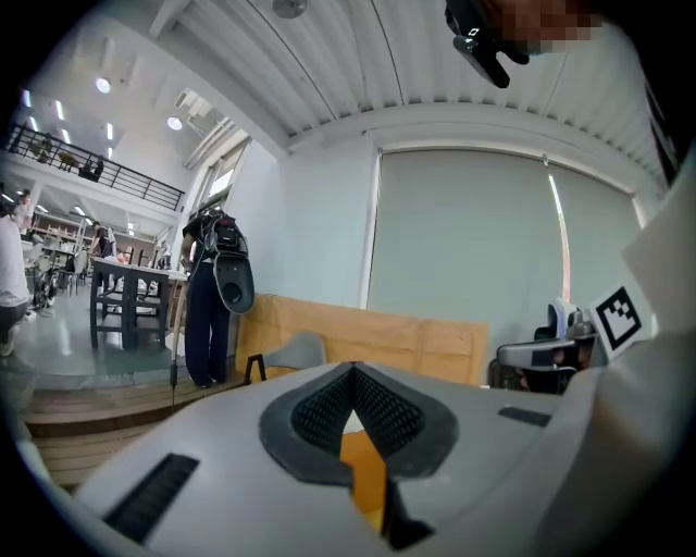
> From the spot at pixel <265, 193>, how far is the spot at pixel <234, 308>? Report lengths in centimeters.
~141.4 cm
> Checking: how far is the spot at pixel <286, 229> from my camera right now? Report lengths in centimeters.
~146.2 cm
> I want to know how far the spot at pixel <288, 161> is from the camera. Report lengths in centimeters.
~164.4 cm
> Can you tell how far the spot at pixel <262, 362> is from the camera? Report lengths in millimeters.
~947 mm
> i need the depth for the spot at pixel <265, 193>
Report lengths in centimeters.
~168.4 cm
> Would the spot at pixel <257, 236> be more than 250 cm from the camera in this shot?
no
